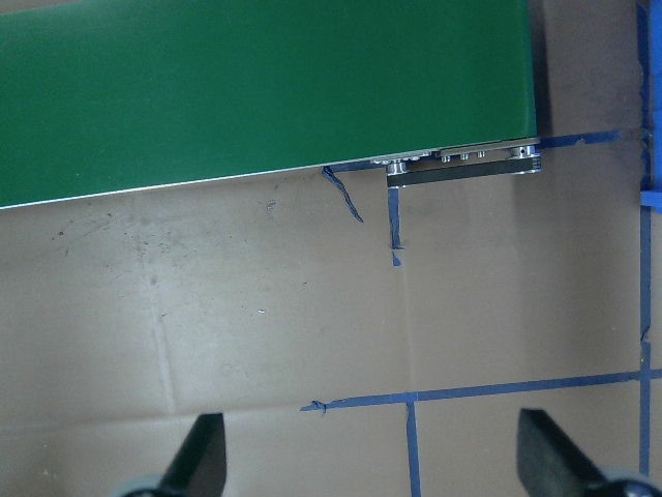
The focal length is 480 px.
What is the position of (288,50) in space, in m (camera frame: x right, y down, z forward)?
(-0.036, -0.156, 0.379)

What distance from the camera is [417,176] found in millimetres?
408

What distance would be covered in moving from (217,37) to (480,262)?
31.0 cm

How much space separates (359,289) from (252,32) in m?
0.250

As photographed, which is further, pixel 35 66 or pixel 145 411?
pixel 145 411

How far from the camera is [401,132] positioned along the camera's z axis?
0.384 metres

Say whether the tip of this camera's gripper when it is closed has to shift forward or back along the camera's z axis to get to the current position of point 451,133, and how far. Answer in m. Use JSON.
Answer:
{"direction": "forward", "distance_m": 0.222}

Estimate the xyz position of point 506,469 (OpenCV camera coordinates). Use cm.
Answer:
(18.2, 23.2, 50.4)

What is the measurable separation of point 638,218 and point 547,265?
9.6 cm

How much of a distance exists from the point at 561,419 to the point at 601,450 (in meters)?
0.056

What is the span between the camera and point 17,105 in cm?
39.2

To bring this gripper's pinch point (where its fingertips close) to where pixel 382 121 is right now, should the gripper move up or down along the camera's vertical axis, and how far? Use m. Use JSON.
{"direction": "up", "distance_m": 0.159}

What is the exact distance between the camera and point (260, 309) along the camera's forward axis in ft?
1.591

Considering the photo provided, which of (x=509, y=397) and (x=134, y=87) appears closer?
(x=134, y=87)

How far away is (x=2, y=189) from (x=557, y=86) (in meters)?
0.495

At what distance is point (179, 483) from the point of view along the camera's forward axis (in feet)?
0.361

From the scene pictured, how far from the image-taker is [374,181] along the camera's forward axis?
0.462 metres

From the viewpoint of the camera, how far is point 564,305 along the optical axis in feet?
1.560

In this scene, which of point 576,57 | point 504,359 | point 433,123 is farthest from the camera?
point 504,359

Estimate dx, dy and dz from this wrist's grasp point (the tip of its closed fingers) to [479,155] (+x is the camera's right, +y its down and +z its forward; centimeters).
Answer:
(10.6, -13.2, 22.6)

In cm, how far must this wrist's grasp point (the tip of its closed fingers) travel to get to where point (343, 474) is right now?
39.4

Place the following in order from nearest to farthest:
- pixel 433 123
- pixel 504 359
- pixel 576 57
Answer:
1. pixel 433 123
2. pixel 576 57
3. pixel 504 359

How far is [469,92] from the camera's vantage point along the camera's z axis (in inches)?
14.93

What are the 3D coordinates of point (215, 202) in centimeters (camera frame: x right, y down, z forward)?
(-11.4, -4.5, 46.9)

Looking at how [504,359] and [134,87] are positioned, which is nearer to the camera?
[134,87]

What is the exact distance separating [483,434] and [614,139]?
0.318 m

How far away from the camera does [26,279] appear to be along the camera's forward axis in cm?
48.6
